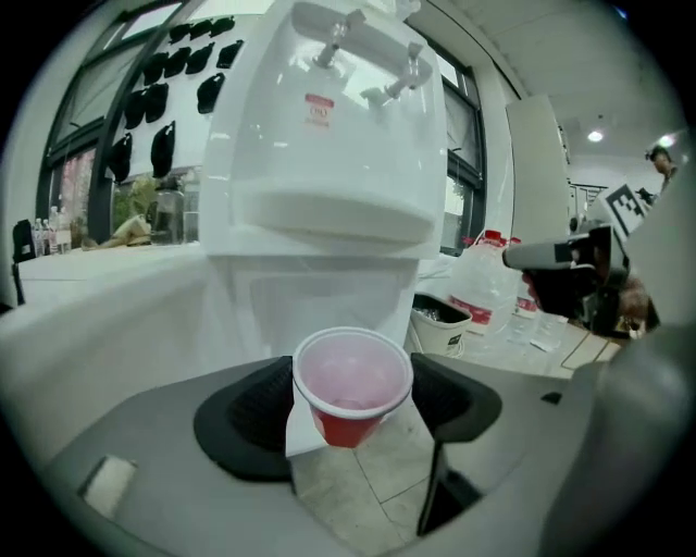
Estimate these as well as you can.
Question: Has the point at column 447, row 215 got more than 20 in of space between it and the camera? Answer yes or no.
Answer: Yes

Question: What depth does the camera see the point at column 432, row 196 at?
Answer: 8.5 in

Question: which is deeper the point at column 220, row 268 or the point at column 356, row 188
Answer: The point at column 356, row 188

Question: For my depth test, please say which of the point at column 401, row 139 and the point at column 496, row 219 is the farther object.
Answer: The point at column 496, row 219

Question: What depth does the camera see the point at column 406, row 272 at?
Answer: 10.6 in

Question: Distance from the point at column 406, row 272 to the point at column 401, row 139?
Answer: 8.2 in

